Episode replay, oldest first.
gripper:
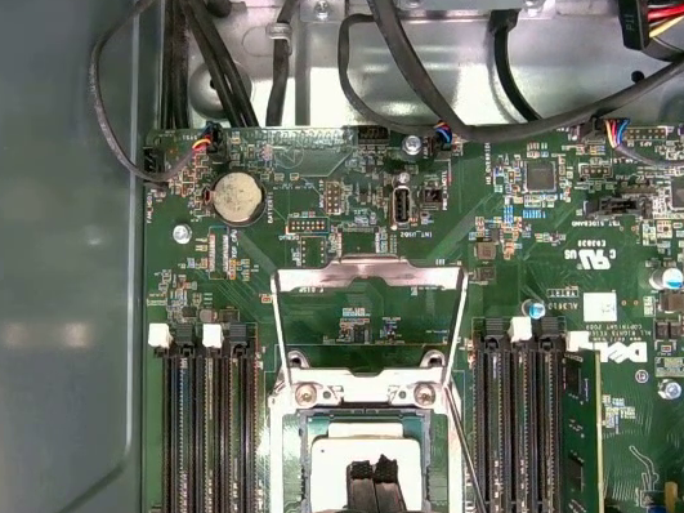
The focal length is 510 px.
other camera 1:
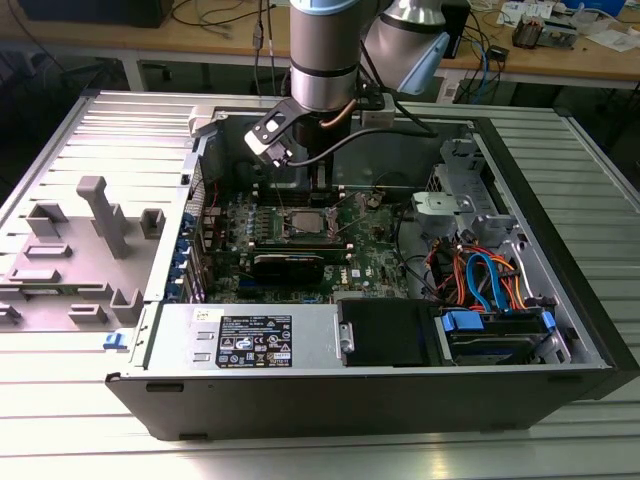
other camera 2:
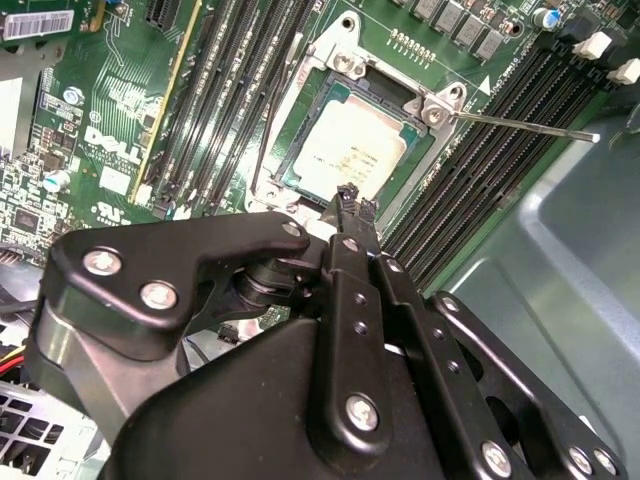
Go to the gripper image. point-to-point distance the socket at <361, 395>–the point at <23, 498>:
11 cm
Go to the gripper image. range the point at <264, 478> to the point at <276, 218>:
10 cm
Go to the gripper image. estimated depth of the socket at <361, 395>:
20 cm
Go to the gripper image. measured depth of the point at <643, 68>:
22 cm
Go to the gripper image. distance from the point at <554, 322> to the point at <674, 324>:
6 cm
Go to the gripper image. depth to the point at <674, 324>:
20 cm
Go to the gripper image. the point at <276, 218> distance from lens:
21 cm
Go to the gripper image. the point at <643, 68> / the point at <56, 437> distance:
27 cm
